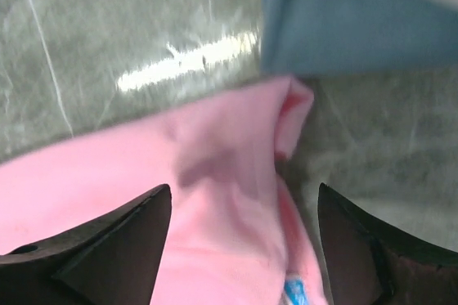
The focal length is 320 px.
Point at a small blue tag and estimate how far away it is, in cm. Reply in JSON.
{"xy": [294, 297], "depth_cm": 18.5}
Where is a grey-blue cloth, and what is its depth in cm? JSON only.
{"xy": [335, 20], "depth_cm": 10.8}
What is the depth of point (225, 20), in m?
0.135
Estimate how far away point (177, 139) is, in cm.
16.1
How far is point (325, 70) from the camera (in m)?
0.116
